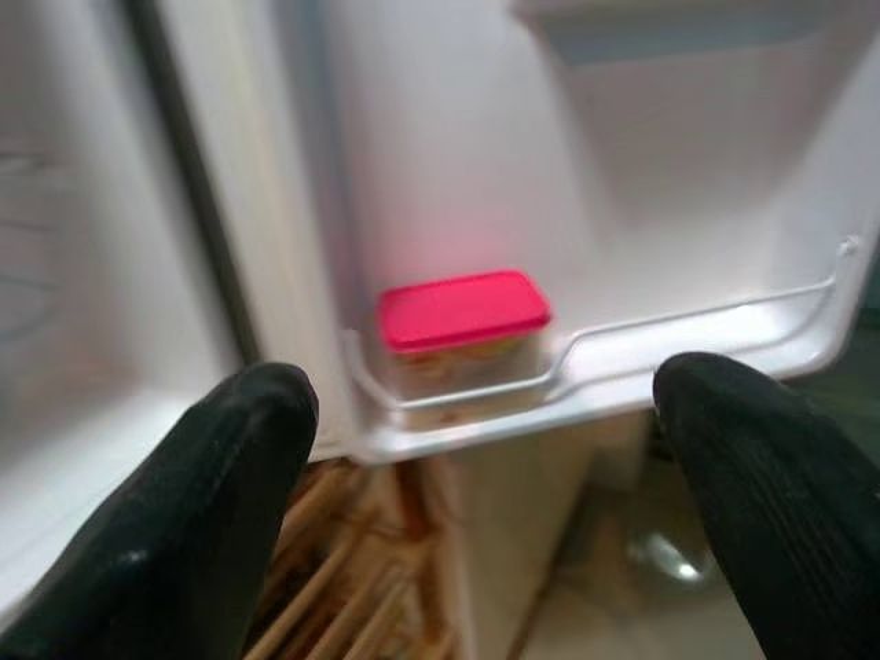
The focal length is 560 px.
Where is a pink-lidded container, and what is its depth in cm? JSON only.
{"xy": [462, 333], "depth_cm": 25.8}
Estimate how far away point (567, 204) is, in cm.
29.7
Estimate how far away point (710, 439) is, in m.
0.082
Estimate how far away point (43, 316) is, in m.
0.385
